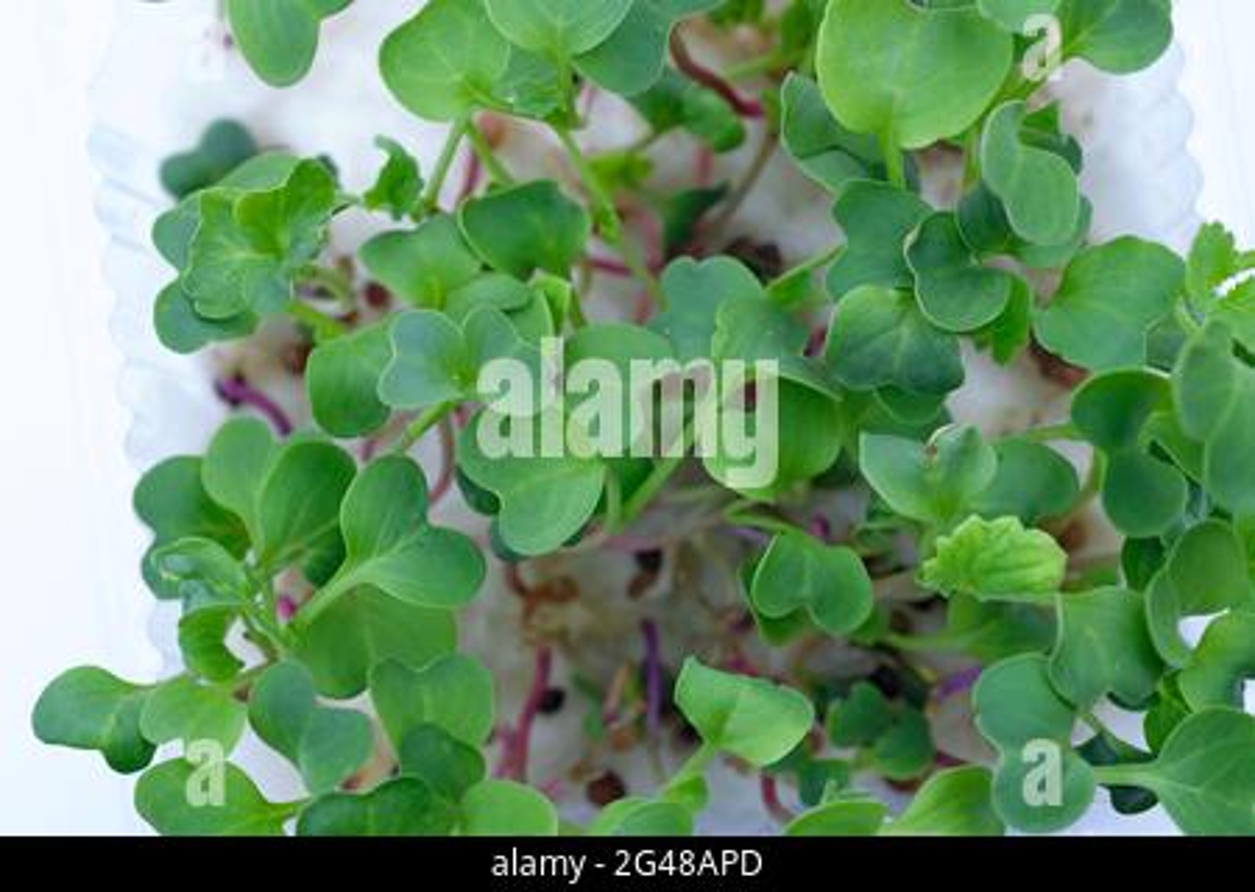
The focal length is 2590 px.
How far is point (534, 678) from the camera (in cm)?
32.6
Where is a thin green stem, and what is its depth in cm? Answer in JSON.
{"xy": [609, 216], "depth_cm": 28.5}
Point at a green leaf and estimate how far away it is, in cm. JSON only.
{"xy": [1033, 748], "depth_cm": 24.4}
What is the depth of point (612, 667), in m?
0.332
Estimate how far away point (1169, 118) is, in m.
0.312
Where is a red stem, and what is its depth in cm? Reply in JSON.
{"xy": [525, 723], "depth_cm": 31.6}
